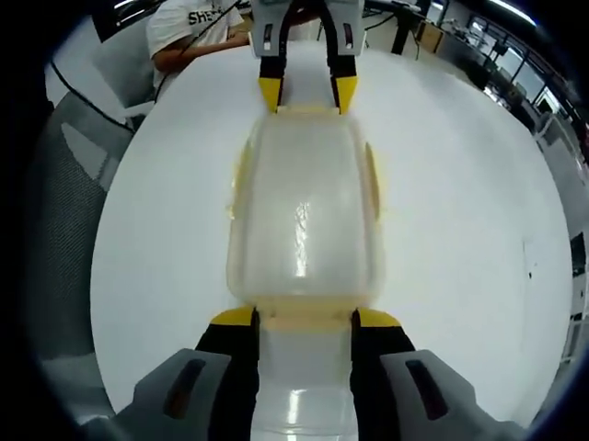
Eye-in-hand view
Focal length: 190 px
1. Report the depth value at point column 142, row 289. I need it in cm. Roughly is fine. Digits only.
12
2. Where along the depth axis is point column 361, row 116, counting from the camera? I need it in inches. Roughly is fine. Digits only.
7
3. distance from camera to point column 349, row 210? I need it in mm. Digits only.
146
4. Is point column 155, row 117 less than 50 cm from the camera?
yes
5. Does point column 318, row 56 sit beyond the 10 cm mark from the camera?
yes
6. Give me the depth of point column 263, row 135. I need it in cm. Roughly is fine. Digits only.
17
